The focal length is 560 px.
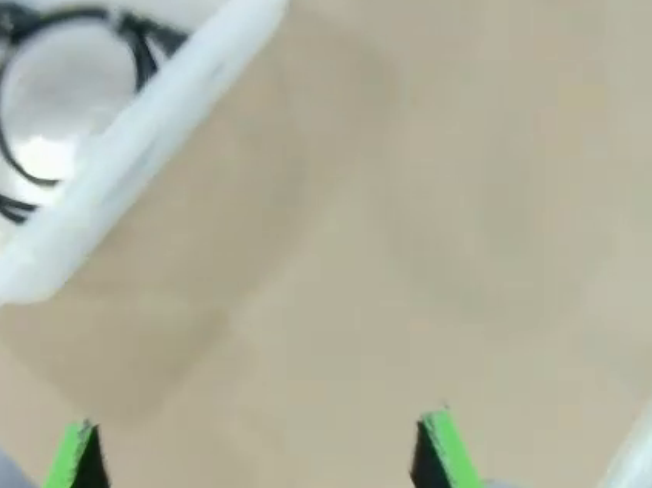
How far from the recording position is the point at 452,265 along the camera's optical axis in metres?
0.39

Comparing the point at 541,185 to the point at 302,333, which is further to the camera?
the point at 541,185

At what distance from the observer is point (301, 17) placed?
1.403 ft

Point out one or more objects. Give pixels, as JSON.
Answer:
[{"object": "clear bin", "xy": [187, 114]}]

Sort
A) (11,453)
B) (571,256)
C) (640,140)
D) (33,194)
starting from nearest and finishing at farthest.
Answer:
(11,453) → (33,194) → (571,256) → (640,140)

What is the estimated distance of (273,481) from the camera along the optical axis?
0.34 metres

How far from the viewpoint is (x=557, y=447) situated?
359 mm

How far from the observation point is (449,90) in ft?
1.39

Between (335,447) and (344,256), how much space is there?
5.01 inches

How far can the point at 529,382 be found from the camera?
0.37 m

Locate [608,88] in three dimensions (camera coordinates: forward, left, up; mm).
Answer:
(445, -253, 141)

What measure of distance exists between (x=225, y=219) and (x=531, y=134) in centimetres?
24.6

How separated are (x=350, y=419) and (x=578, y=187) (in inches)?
9.96

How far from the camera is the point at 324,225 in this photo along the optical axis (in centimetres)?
38.4

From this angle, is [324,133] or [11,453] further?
[324,133]

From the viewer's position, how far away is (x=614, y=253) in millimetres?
404

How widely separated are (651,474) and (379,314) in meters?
0.41

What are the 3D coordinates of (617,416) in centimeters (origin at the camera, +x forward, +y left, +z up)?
(37.0, -22.3, -12.4)
